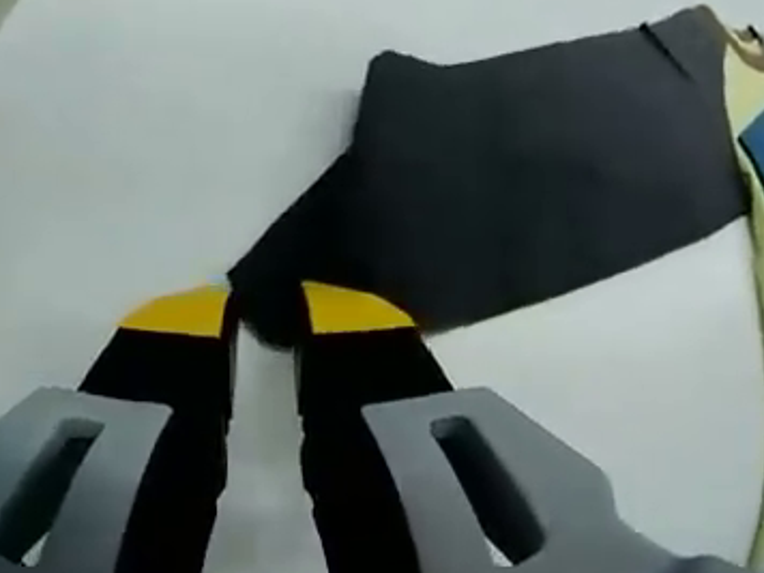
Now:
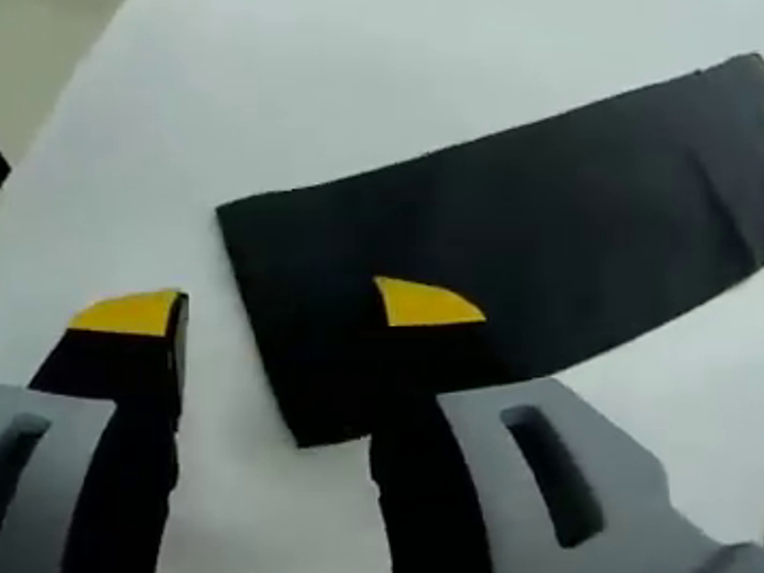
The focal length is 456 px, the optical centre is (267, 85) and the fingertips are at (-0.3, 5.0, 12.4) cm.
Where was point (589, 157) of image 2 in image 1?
[535, 112]
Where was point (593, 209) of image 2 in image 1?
[543, 169]
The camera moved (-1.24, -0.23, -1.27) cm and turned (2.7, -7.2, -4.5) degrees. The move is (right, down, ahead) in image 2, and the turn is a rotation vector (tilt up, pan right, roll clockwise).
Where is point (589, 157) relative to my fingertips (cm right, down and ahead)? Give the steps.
Same point in image 1: (535, 112)
Lens distortion: too large to triangulate
Depth ≈ 17.1 cm
Right of the camera ≈ 14.9 cm
Down from the camera ≈ 3.4 cm
From the fingertips = (right, down, depth) - fingertips = (14.9, 3.4, 17.1) - (-0.3, 5.0, 12.4) = (15.2, -1.6, 4.7) cm
Would the fingertips close on that exact spot? no
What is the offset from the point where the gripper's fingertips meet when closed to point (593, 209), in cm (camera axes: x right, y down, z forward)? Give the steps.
Same point in image 1: (543, 169)
Lens distortion: too large to triangulate
Depth ≈ 15.2 cm
Right of the camera ≈ 13.9 cm
Down from the camera ≈ 5.3 cm
From the fingertips = (right, down, depth) - fingertips = (13.9, 5.3, 15.2) - (-0.3, 5.0, 12.4) = (14.2, 0.3, 2.8) cm
Would the fingertips close on that exact spot? no
